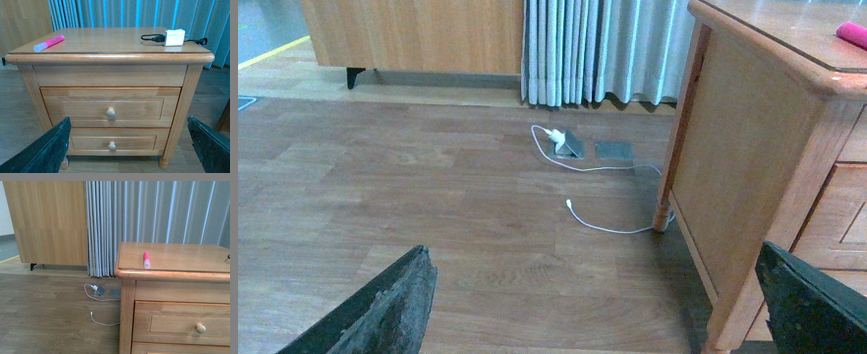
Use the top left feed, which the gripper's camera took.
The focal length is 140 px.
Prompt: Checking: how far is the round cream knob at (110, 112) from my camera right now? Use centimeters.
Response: Around 39.8 cm.

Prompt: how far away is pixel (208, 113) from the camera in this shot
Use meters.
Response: Approximately 0.852 m.

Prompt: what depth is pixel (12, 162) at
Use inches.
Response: That's 2.4 in.

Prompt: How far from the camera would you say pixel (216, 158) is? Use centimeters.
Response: Depth: 7.5 cm.

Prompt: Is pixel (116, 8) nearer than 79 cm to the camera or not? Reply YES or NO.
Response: NO

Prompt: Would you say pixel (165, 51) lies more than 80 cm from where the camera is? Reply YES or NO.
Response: NO

